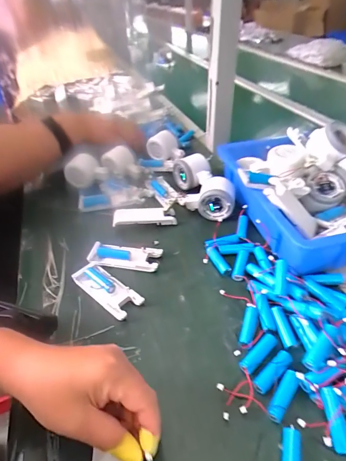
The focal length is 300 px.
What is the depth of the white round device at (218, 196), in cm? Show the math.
Opposite edges: (216, 176), (216, 221)
Actual size ≈ 7.7 cm
Apparent size = 221 - 176 = 45 px
Distance = focal length · actual size / apparent size = 300 · 7.7 / 45 = 51.3 cm
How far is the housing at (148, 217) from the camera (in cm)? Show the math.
Opposite edges: (112, 220), (176, 218)
Actual size ≈ 10.6 cm
Apparent size = √((176 - 112)² + (220 - 218)²) = 64 px
Distance = focal length · actual size / apparent size = 300 · 10.6 / 64 = 49.7 cm
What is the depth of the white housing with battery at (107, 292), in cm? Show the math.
Opposite edges: (74, 273), (126, 317)
Actual size ≈ 9.2 cm
Apparent size = √((126 - 74)² + (317 - 273)²) = 68 px
Distance = focal length · actual size / apparent size = 300 · 9.2 / 68 = 40.6 cm
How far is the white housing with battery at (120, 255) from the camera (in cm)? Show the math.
Opposite edges: (88, 254), (158, 263)
Actual size ≈ 10.5 cm
Apparent size = √((158 - 88)² + (263 - 254)²) = 71 px
Distance = focal length · actual size / apparent size = 300 · 10.5 / 71 = 44.4 cm
